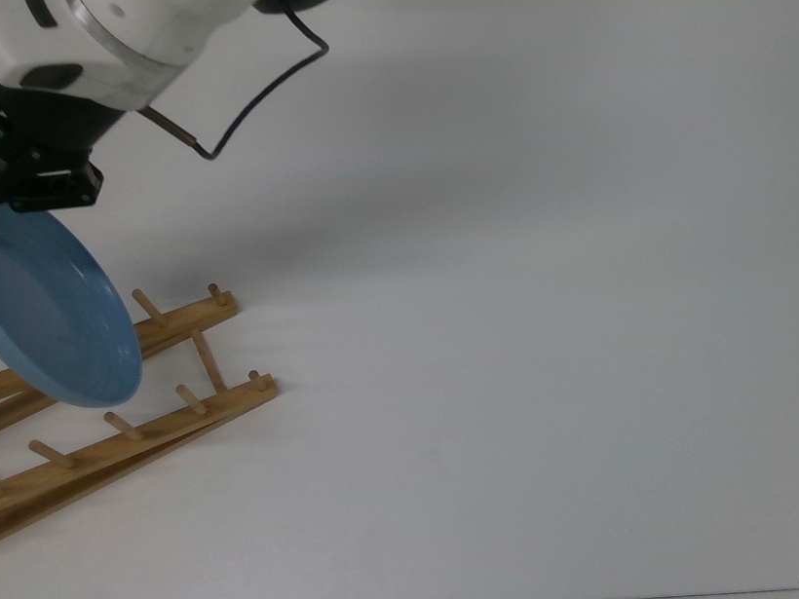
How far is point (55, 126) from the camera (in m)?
0.532
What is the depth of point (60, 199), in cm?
60.1
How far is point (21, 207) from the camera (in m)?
0.603
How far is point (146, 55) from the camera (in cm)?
49.8
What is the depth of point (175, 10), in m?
0.482
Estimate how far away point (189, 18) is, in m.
0.488
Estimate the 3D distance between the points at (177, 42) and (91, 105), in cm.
7.4
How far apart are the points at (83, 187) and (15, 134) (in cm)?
5.6
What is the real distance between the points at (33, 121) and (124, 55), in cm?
8.4
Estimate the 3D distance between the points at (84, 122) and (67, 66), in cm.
6.5
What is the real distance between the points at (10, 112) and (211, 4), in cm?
15.3
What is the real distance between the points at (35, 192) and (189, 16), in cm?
21.9
